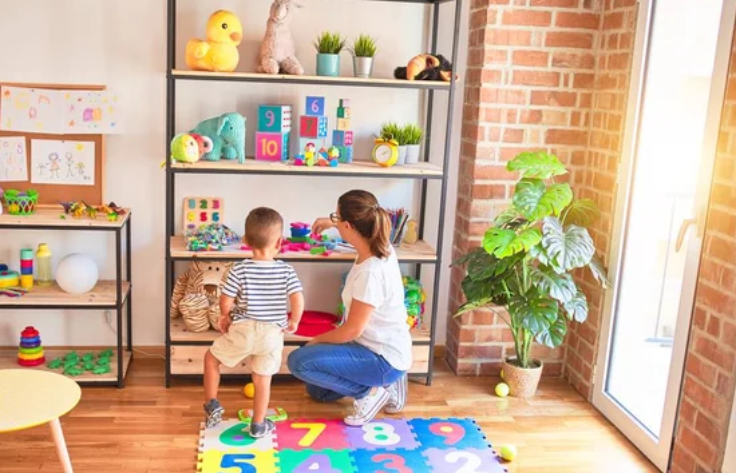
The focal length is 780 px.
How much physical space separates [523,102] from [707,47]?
2.92ft

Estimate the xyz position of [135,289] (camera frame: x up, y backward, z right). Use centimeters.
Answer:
(-25, -370, -110)

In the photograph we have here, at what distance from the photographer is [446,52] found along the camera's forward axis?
12.1ft

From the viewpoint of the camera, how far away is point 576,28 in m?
3.50

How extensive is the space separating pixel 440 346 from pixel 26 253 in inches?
78.9

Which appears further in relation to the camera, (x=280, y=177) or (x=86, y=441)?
(x=280, y=177)

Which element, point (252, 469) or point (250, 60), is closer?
point (252, 469)

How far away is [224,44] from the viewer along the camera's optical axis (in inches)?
126

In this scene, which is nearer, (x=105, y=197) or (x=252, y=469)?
(x=252, y=469)

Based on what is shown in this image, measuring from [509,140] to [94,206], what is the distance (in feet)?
6.23

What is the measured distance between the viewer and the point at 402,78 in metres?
3.41

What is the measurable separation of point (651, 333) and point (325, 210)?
161cm

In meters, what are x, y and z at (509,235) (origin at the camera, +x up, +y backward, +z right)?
(0.00, -3.09, 0.56)

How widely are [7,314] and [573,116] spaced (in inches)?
109

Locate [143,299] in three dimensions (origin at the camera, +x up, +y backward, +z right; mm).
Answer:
(-303, -3718, -1068)

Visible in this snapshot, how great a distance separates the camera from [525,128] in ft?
11.7

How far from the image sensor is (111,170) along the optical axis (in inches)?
140

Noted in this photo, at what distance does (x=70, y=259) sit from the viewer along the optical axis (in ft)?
11.1

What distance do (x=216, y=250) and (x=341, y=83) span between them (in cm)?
90

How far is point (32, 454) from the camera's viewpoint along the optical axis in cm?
278

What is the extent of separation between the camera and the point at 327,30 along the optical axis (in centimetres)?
356
